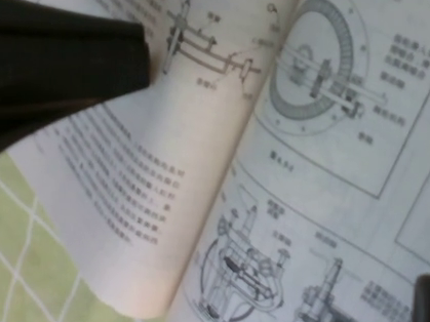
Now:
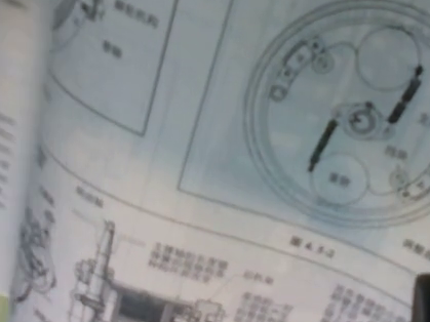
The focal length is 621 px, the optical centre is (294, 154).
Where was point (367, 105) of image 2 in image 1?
out of view
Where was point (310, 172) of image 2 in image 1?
out of view
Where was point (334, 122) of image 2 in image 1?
out of view
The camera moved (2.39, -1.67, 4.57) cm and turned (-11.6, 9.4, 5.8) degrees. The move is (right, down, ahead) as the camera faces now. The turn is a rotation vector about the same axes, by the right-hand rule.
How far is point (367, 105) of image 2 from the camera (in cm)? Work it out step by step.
Match in image 1: out of view, so can't triangulate
Depth ≈ 13.0 cm
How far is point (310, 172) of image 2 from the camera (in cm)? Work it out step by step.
Match in image 1: out of view, so can't triangulate
Depth ≈ 13.7 cm
